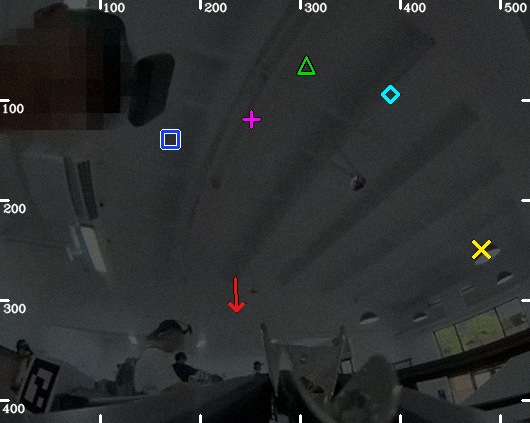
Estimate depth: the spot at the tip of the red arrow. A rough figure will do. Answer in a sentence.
In this image, the depth of the spot at the tip of the red arrow is roughly 4.5 m.
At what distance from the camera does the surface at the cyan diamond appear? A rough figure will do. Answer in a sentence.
The distance from the camera to the surface at the cyan diamond is 2.1 m.
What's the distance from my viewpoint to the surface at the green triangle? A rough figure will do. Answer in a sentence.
The surface at the green triangle is at a depth of 2.1 m.
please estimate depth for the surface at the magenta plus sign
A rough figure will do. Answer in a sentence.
The estimated depth of the surface at the magenta plus sign from the camera is 2.3 m.
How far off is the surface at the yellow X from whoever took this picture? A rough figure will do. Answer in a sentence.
Along the camera's viewing axis, the surface at the yellow X is 2.5 m out.
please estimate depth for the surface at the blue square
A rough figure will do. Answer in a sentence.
Relative to the camera, the surface at the blue square sits at a depth of 2.4 m.
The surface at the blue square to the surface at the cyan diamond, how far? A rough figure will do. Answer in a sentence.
The surface at the cyan diamond lies at a distance from the surface at the blue square of about 2.5 m.
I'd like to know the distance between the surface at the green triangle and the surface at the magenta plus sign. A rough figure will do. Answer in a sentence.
A string stretched from the surface at the green triangle to the surface at the magenta plus sign would measure 0.8 m.
